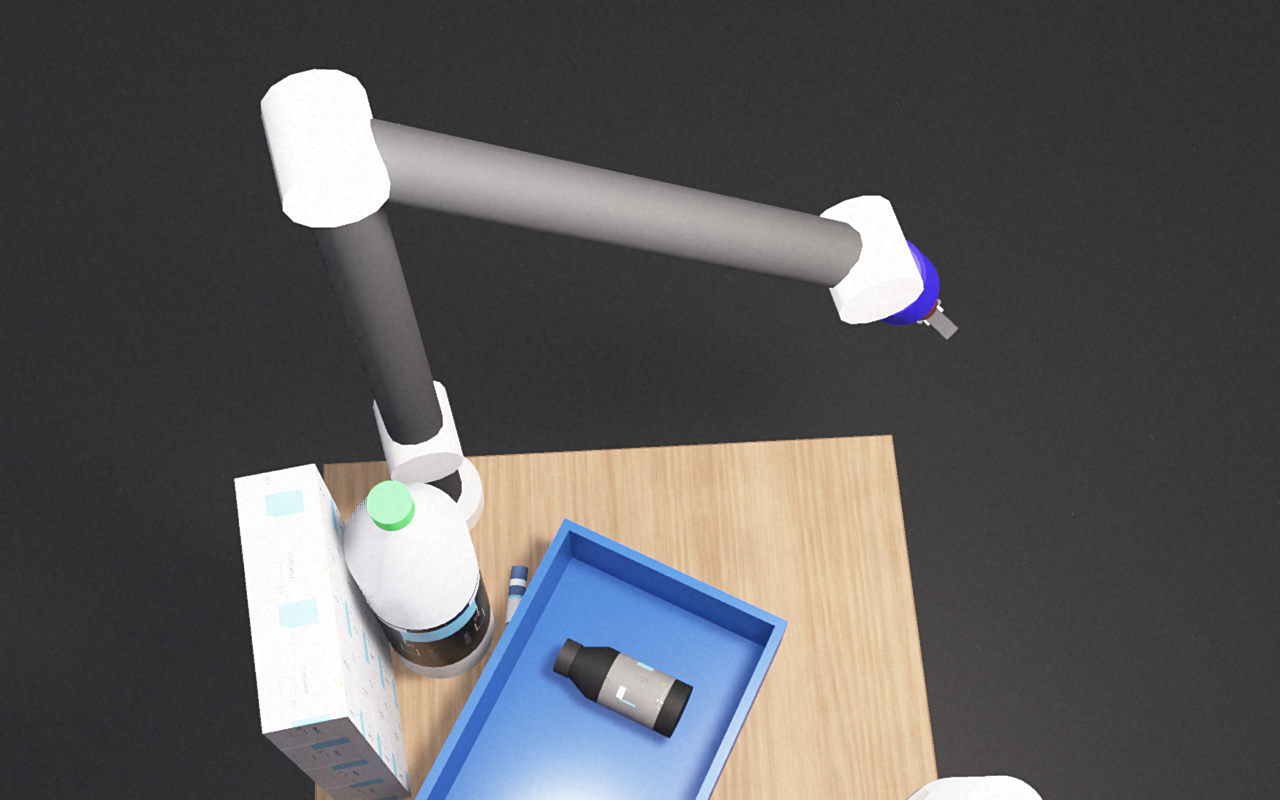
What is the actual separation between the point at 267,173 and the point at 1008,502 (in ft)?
3.735

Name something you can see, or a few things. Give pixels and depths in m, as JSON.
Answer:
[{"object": "box", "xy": [317, 641], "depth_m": 0.980}, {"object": "bottle", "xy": [625, 685], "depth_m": 1.232}]

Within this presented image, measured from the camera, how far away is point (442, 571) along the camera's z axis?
106.8 centimetres

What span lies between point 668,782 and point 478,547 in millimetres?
258

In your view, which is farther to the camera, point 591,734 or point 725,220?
point 591,734

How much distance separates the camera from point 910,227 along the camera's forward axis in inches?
86.20

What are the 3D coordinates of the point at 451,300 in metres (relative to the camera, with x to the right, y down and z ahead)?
(-0.262, -0.138, 2.139)

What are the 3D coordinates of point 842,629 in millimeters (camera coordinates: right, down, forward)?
(171, 194, 1301)

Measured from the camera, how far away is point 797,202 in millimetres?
2205

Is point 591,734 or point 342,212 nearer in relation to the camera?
point 342,212

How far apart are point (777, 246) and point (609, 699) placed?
455mm

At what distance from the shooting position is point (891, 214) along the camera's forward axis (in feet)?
3.291

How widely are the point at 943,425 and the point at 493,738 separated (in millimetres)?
995

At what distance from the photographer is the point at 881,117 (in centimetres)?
226.4

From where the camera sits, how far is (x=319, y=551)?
1.004 meters

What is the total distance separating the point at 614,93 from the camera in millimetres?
2278

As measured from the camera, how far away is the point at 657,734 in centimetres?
126.2

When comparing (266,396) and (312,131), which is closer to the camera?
(312,131)
